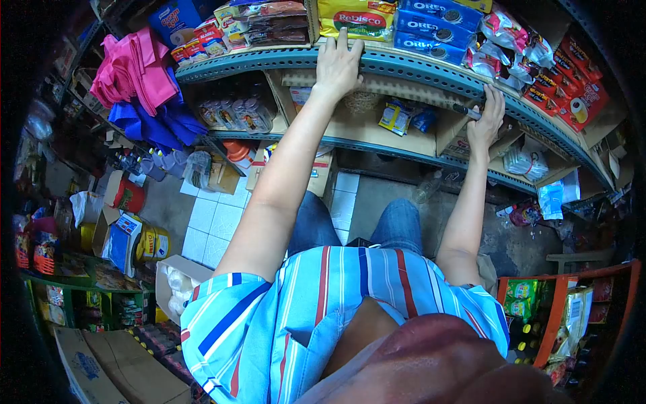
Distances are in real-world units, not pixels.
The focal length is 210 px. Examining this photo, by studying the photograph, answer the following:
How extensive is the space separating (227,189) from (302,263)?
96.9cm

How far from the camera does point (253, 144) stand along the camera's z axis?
0.838m

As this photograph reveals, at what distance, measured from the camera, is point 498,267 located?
0.880m

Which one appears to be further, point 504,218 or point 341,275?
point 504,218

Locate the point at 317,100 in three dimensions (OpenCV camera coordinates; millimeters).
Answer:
(-23, -181, 313)

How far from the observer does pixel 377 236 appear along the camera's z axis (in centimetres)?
64.9

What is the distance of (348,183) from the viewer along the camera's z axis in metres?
1.079

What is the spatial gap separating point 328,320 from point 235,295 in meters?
0.105

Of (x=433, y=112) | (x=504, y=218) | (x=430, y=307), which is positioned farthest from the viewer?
(x=504, y=218)

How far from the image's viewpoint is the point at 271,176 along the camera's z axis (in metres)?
0.318

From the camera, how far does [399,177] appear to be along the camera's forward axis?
106.3 centimetres

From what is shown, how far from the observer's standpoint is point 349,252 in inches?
11.64

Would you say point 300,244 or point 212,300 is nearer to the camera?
point 212,300

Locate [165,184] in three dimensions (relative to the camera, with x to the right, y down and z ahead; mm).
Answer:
(-1233, -178, 1166)

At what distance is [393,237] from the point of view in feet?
1.984

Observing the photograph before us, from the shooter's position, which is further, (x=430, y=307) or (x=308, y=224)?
(x=308, y=224)

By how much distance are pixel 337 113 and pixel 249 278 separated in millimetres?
618

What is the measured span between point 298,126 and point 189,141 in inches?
19.20

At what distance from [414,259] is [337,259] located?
0.115 meters

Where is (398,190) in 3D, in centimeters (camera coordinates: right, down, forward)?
(36.0, -9.5, 106.8)

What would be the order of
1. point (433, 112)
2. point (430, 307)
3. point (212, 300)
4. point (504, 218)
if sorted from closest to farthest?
point (212, 300) < point (430, 307) < point (433, 112) < point (504, 218)

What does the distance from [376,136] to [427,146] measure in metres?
0.175

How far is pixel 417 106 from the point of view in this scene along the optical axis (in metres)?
0.587
